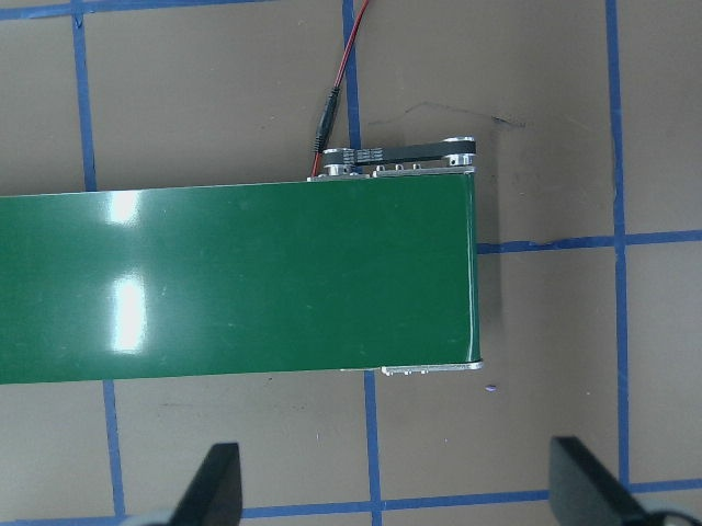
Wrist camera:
For this image, determine the depth of the point at 163,105. Report lengths in cm. Roughly is fine. Use a full sentence. The point at 163,105 sits 46cm from the camera.
I want the one farther from the camera, the point at 160,221 or the point at 636,443. Use a full sentence. Comparing the point at 636,443 and the point at 160,221, the more distant object is the point at 636,443.
How far from the camera would you say the point at 93,121 is (cm)? Roughly is fine. Use a full sentence. In this image, the depth of the point at 93,121 is roughly 46cm.
